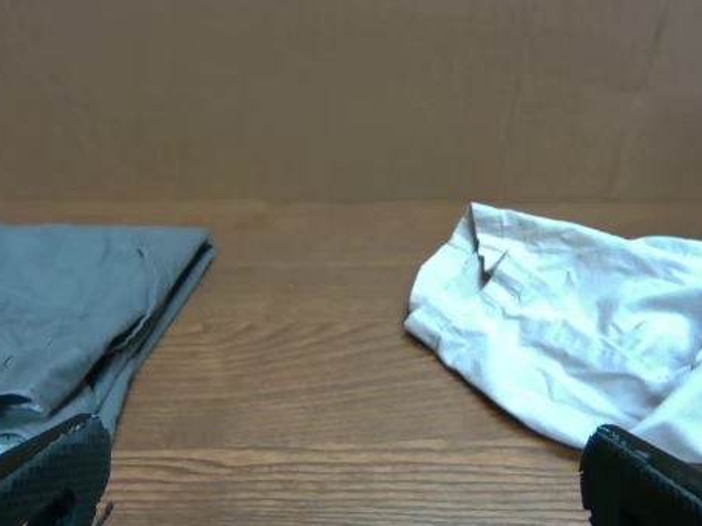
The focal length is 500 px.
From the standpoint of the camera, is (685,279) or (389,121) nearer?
(685,279)

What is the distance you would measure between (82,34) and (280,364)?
1.332 feet

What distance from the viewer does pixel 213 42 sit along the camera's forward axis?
51.7cm

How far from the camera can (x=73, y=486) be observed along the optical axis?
0.274ft

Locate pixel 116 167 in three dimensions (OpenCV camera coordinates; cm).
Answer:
(-27.5, -11.2, 58.6)

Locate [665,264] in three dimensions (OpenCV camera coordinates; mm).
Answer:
(249, 1, 394)

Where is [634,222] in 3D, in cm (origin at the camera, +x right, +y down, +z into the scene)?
(33.5, -4.7, 58.8)

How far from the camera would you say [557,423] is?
304 millimetres

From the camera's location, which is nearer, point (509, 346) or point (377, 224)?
point (509, 346)

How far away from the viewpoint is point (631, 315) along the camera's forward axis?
37.9 cm

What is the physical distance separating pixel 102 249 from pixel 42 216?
21.4 centimetres

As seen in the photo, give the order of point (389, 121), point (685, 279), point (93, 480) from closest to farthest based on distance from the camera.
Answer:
point (93, 480), point (685, 279), point (389, 121)

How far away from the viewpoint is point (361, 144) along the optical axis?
0.586 metres

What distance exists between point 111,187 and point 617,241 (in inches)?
21.57

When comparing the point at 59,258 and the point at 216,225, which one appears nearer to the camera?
the point at 59,258

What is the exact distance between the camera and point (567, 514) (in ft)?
0.858

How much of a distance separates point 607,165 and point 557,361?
37.1 cm

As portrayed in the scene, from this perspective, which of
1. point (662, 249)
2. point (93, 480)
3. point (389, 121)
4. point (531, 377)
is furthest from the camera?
point (389, 121)

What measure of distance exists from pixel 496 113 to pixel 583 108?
10.3 centimetres

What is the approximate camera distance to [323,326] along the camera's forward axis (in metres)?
0.399

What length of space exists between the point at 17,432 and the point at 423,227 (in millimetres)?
416

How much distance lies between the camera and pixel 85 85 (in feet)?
1.754

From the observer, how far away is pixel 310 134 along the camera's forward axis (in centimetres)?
57.6
